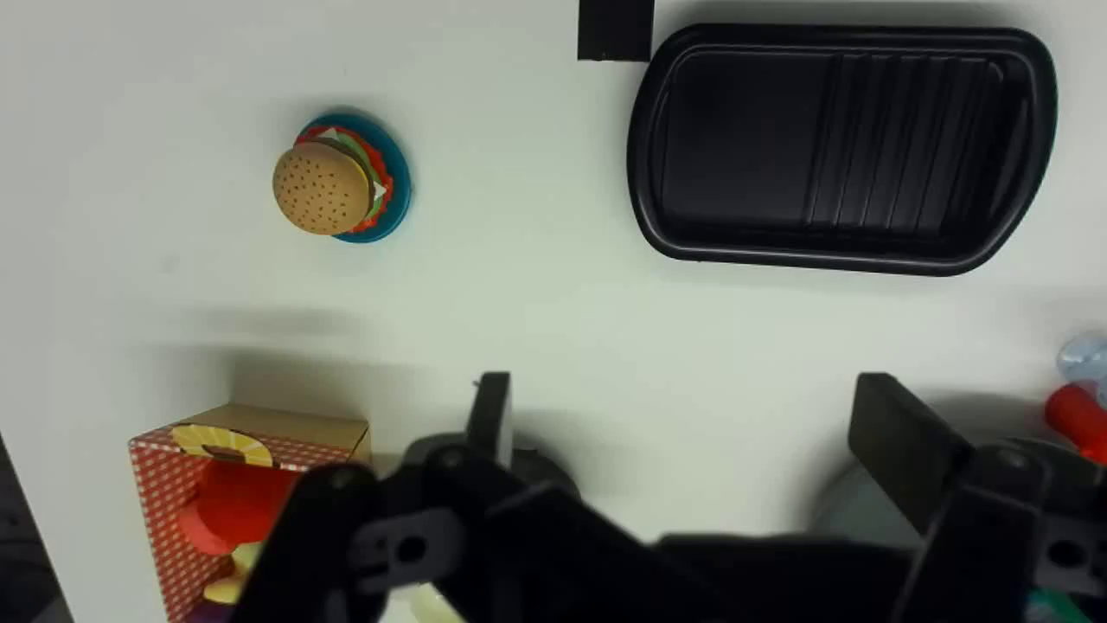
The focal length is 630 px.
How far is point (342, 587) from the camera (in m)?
0.09
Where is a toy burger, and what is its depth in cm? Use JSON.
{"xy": [324, 185], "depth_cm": 44.0}
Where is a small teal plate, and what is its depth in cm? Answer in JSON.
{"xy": [398, 195], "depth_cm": 49.0}
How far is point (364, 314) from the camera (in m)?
0.55
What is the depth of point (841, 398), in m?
0.51
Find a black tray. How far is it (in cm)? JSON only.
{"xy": [735, 147], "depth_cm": 44.3}
